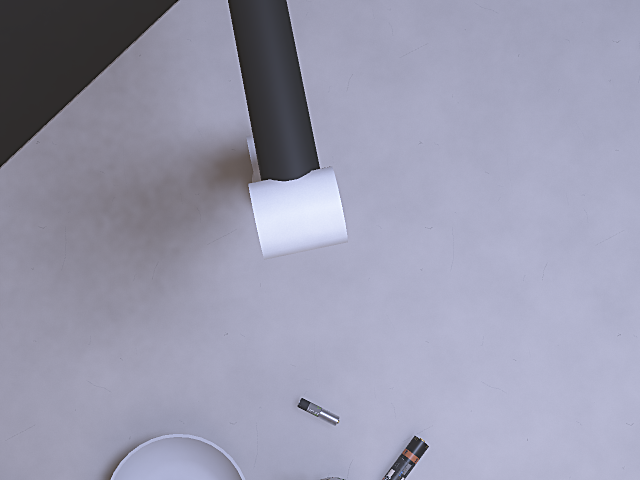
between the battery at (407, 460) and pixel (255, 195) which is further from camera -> the battery at (407, 460)
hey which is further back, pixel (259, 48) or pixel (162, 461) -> pixel (162, 461)
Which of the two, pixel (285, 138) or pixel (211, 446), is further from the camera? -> pixel (211, 446)
